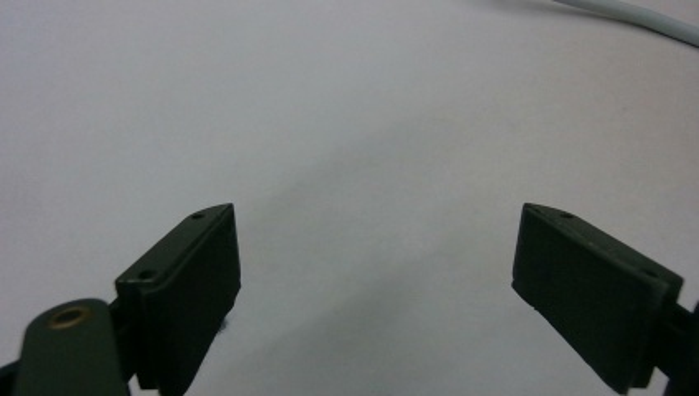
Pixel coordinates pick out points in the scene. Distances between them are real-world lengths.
Prompt: What's the spatial distance between pixel (539, 185) and pixel (310, 261)?
Response: It comes to 10.9 cm.

Prompt: What's the distance between pixel (457, 205) and pixel (384, 139)?
Response: Approximately 5.0 cm.

Prompt: Quick one: depth of pixel (310, 261)?
Response: The depth is 15.8 cm.

Prompt: Pixel (79, 167) is how far from the camera?
Response: About 19.5 cm.

Prompt: Tell me whether pixel (539, 185) is closer to the camera than pixel (548, 289). True or false?
Response: false

Prompt: Please verify whether the lens is less than 9.5 cm from pixel (467, 65). True or false?
Response: false

Prompt: How far are pixel (467, 65) and pixel (548, 289) from each other?
Response: 14.9 cm

Prompt: What's the range from the camera to pixel (457, 205)?
Response: About 16.2 cm.

